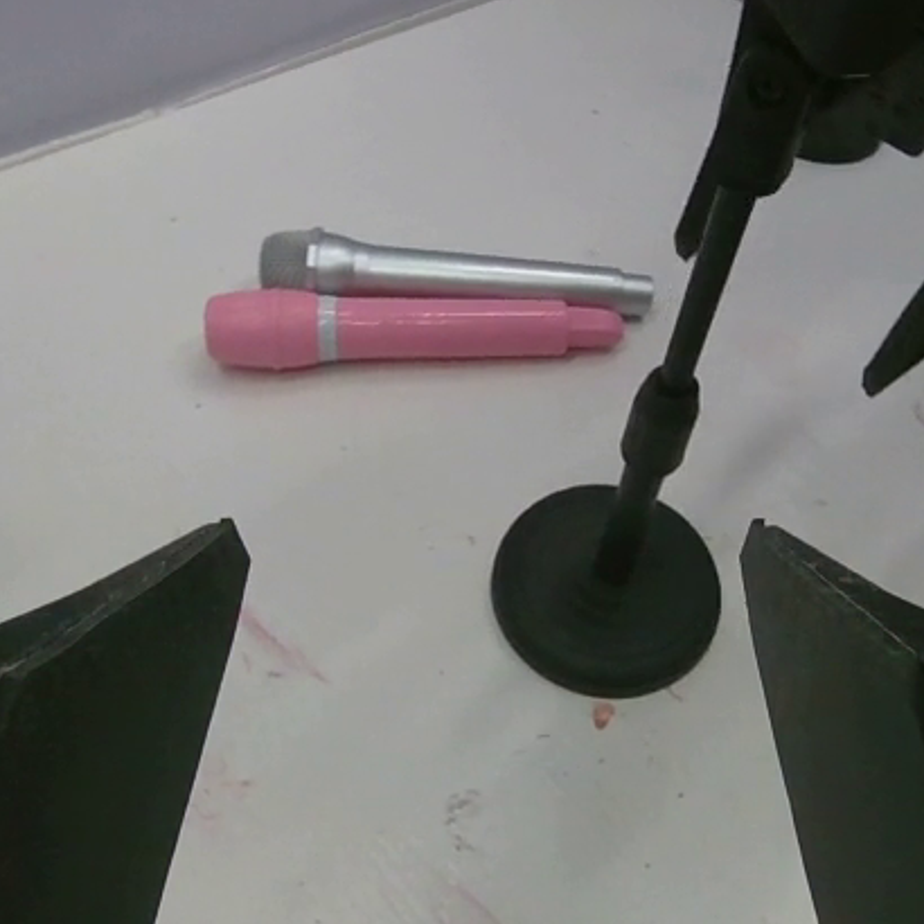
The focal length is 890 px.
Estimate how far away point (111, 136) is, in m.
0.639
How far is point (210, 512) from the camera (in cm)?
44.1
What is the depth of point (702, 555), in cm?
43.4
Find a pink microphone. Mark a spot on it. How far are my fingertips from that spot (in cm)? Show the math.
Where the fingertips would meet: at (490, 550), depth ≈ 14.9 cm
Pink microphone: at (260, 327), depth ≈ 47.4 cm
Ahead = object depth − fingertip depth = 47.4 − 14.9 = 32.5 cm
Right of the fingertips ≈ -13.8 cm
Down from the fingertips ≈ -7.8 cm
Straight-line distance = √(ahead² + right² + down²) = √(32.5² + (-13.8)² + (-7.8)²) = 36.2 cm
